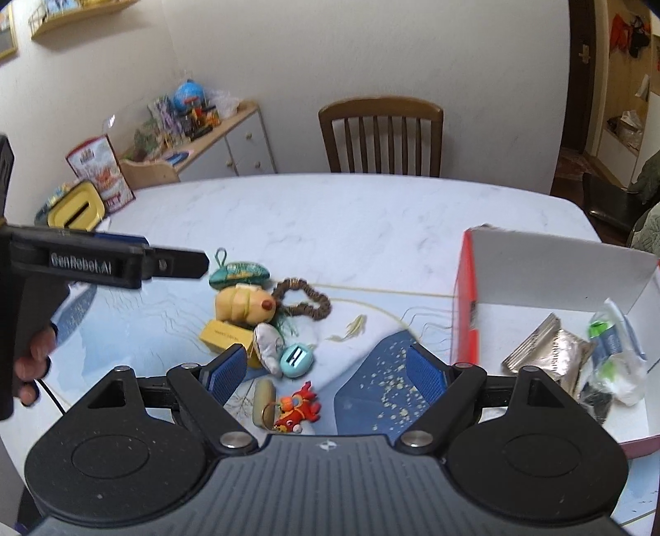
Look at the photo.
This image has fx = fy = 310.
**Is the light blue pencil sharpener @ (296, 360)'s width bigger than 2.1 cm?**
Yes

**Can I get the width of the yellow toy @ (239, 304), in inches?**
Around 1.8 in

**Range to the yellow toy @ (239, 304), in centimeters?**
Around 34.8 cm

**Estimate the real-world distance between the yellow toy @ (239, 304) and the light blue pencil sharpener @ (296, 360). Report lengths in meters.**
Around 0.095 m

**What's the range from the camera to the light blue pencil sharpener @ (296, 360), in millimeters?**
Around 316 mm

